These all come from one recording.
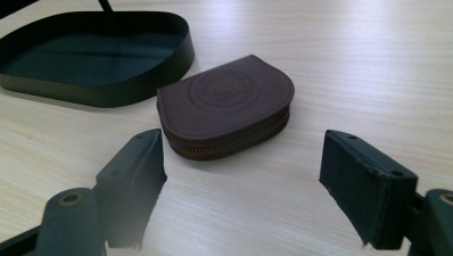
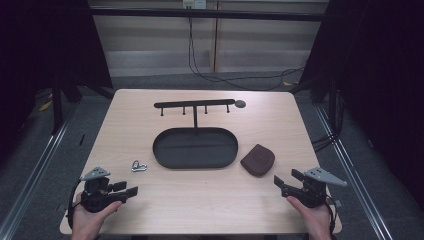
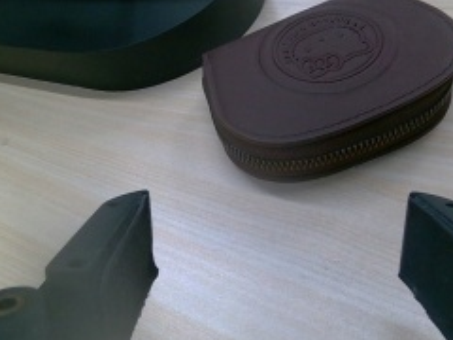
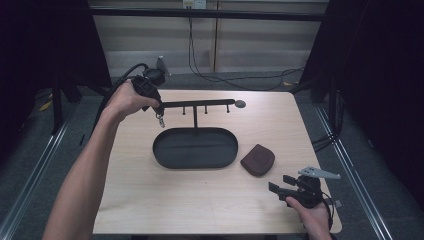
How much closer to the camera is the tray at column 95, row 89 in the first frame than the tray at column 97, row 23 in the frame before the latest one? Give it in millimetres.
76mm

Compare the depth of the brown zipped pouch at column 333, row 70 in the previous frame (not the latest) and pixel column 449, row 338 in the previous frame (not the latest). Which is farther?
the brown zipped pouch at column 333, row 70 in the previous frame (not the latest)

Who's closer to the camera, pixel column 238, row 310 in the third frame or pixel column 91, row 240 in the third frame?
pixel column 91, row 240 in the third frame

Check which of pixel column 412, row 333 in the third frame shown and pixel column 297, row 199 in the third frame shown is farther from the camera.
pixel column 297, row 199 in the third frame shown

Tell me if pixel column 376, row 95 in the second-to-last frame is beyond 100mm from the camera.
yes

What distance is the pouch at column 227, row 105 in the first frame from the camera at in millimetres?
189mm

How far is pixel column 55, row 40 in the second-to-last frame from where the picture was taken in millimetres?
314mm

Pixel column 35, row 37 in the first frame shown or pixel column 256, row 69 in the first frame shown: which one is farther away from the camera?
pixel column 35, row 37 in the first frame shown

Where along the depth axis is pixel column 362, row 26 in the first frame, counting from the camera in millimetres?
288mm

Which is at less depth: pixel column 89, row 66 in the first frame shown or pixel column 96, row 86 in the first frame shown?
pixel column 96, row 86 in the first frame shown

